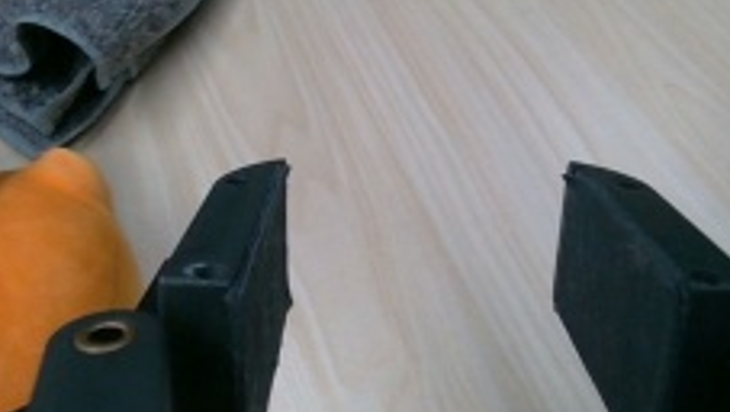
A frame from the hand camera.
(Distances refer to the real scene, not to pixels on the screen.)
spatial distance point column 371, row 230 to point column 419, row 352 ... 6 cm
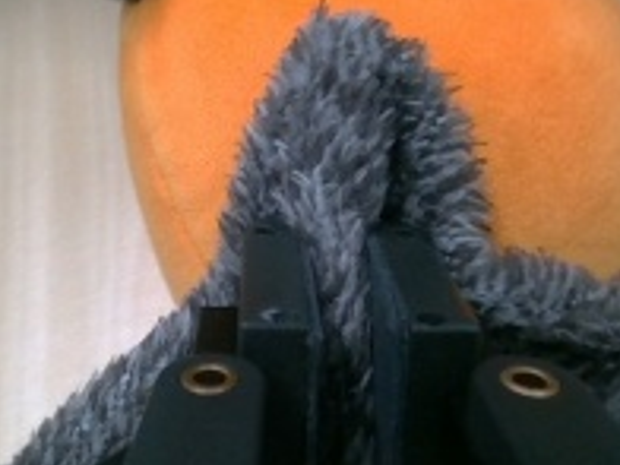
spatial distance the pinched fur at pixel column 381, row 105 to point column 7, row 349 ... 15 cm
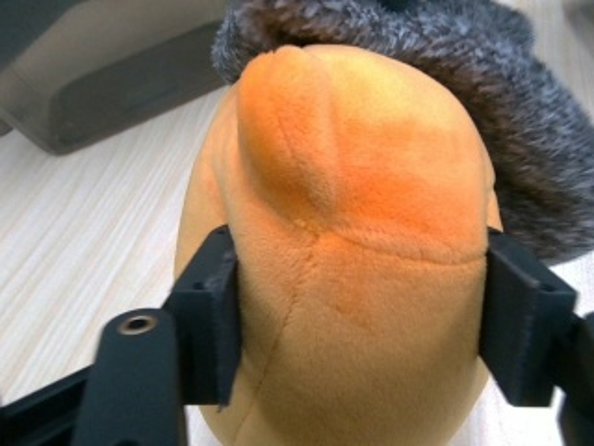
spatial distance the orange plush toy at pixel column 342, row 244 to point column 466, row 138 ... 3 cm
